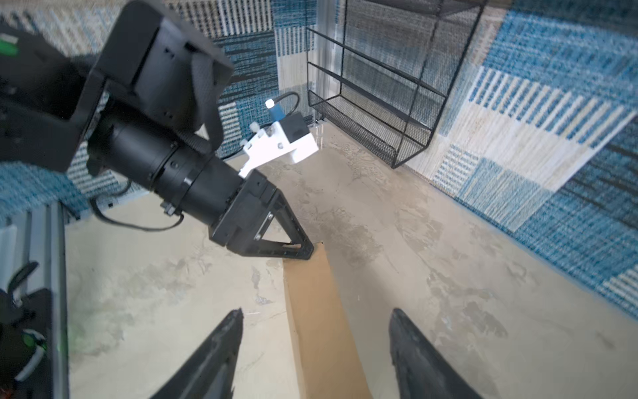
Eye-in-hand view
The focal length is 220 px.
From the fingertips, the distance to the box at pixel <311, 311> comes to 122 millimetres.
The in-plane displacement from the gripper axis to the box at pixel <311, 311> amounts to 2 millimetres to the left and 94 millimetres down.
